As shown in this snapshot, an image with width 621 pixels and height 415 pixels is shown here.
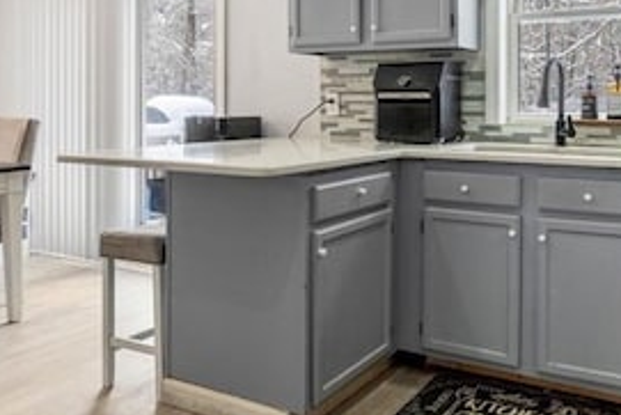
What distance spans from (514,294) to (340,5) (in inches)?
61.9

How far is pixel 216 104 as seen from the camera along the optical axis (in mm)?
4066

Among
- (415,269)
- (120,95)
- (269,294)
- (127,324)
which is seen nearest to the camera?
(269,294)

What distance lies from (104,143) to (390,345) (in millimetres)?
2759

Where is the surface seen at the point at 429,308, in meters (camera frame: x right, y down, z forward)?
(0.50, 0.39, 2.80)

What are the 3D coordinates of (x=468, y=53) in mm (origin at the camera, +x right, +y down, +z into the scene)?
(781, -758, 3152)

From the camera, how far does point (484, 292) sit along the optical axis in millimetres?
2661

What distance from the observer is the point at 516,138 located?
308 centimetres

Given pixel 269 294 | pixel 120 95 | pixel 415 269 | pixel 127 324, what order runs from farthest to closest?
pixel 120 95
pixel 127 324
pixel 415 269
pixel 269 294

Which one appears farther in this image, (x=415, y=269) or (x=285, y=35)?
(x=285, y=35)

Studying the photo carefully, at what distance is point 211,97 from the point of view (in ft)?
14.0

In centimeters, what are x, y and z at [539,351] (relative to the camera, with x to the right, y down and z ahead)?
(87, 53, 257)

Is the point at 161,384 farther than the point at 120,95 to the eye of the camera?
No

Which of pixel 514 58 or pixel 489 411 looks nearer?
pixel 489 411

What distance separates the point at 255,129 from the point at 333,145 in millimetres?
963

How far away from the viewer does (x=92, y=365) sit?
10.00ft

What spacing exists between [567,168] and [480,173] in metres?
0.34

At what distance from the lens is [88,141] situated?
474cm

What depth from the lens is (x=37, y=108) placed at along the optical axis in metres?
5.00

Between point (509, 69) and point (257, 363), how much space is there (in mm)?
1788

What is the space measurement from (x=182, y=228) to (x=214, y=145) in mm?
482

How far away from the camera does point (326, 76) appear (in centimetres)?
361

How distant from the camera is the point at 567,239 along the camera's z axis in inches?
96.3
